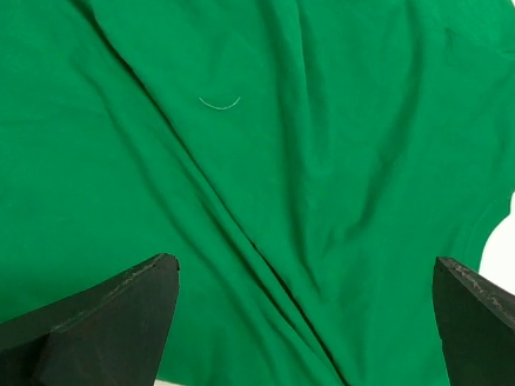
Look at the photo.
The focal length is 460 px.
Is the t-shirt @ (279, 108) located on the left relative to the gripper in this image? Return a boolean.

True

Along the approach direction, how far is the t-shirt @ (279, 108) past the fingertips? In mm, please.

About 174 mm.

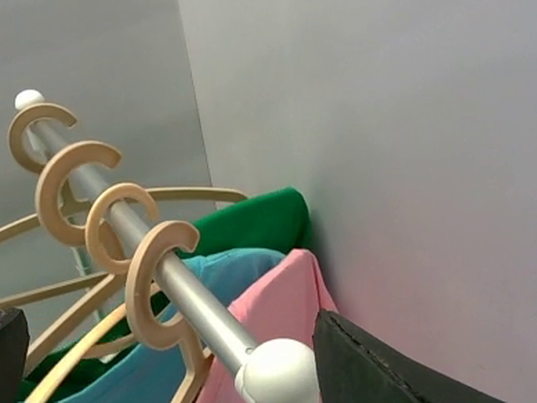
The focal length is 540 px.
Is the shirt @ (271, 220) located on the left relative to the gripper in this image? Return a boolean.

False

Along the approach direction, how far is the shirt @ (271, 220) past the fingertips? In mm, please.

About 300 mm.

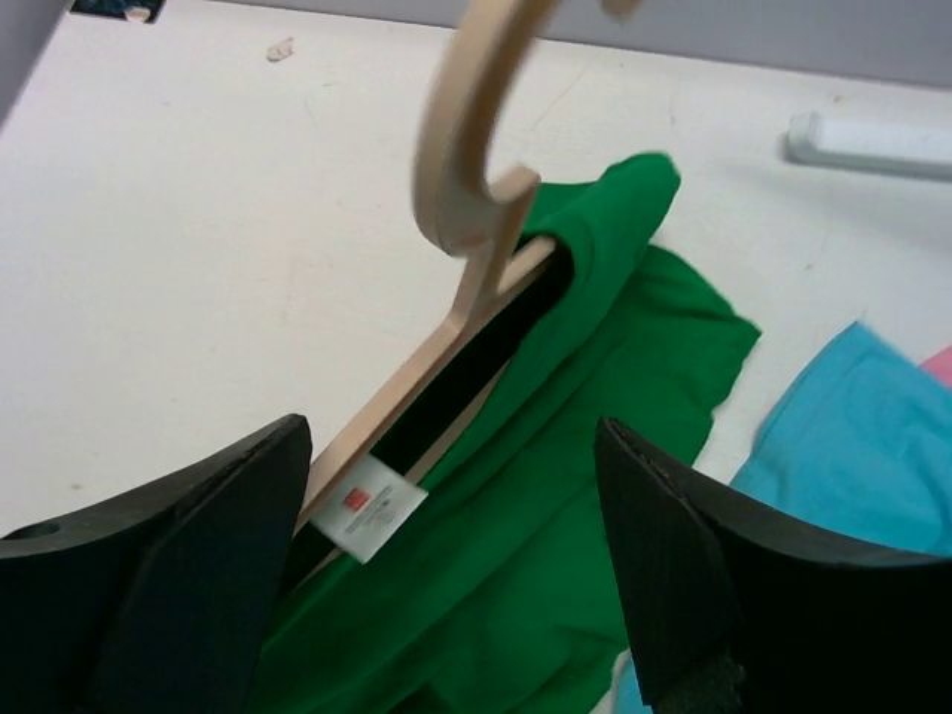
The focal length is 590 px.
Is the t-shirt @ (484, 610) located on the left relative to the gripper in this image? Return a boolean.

False

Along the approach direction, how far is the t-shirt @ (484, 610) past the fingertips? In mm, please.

About 28 mm.

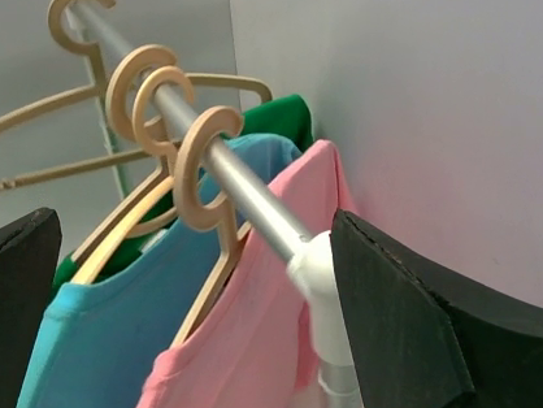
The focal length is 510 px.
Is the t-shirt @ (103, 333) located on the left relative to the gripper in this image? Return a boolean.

True

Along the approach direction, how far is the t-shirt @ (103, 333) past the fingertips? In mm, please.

About 40 mm.

